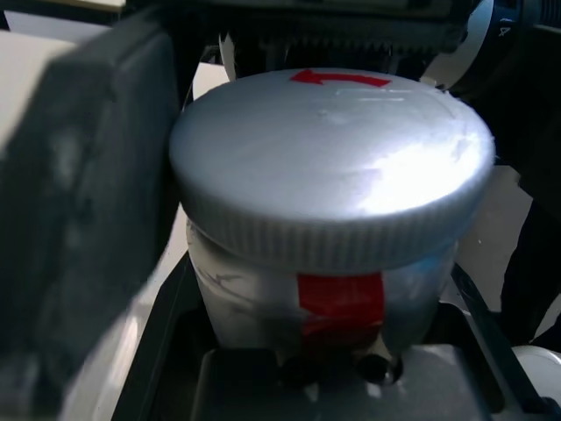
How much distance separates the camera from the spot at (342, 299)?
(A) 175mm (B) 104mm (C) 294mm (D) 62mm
D

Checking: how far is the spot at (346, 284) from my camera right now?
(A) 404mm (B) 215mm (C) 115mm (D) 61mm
D

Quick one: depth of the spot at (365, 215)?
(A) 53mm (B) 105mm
A

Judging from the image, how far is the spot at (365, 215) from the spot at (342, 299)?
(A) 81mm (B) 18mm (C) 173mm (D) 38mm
B

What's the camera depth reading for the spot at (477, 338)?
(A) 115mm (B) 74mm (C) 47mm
B

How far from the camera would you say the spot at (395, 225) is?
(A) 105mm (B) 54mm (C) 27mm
B

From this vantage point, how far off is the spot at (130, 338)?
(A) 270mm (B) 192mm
B

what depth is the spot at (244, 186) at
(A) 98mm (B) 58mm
B

